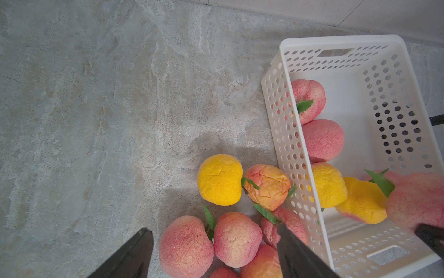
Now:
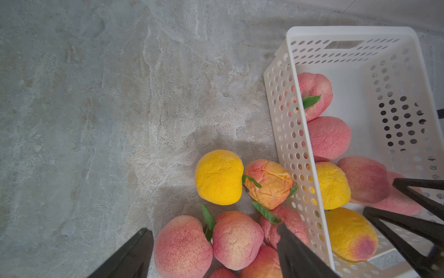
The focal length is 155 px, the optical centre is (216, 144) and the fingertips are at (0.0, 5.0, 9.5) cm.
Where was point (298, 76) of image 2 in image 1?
[292, 83]
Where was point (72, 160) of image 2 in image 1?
[86, 163]
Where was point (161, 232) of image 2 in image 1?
[165, 230]
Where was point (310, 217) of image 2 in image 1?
[309, 214]
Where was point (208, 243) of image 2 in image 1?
[209, 241]
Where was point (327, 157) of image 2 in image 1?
[323, 157]
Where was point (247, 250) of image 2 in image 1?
[246, 248]
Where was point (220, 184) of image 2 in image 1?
[221, 185]
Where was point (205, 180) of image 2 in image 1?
[207, 182]
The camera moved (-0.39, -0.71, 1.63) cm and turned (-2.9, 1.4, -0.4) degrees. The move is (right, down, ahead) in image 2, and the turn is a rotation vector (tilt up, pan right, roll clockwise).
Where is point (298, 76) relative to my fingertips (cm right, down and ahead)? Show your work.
In image 1: (292, 83)
Lens distortion: small
With the camera's turn undone = (292, 83) rotated by (2.9, -1.4, 0.4) degrees = (289, 75)
Shift in x = 289 - 298 = -9 px, too small to triangulate
Estimated depth ≈ 23.5 cm
Right of the camera ≈ 12.4 cm
Down from the camera ≈ -9.5 cm
From the fingertips = (right, down, depth) - fingertips = (12.4, -9.5, 23.5) - (0.0, 5.0, 9.5) = (12.4, -14.5, 14.0) cm
Between the fingers? no
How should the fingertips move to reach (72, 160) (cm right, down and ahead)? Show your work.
In image 1: (86, 163)
Lens distortion: small
With the camera's turn undone = (86, 163) rotated by (2.9, -1.4, 0.4) degrees = (80, 154)
Shift in x = 80 - 72 = 8 px, too small to triangulate
Estimated depth ≈ 21.2 cm
Right of the camera ≈ -19.7 cm
Down from the camera ≈ 2.0 cm
From the fingertips = (right, down, depth) - fingertips = (-19.7, 2.0, 21.2) - (0.0, 5.0, 9.5) = (-19.7, -3.0, 11.7) cm
Between the fingers? no
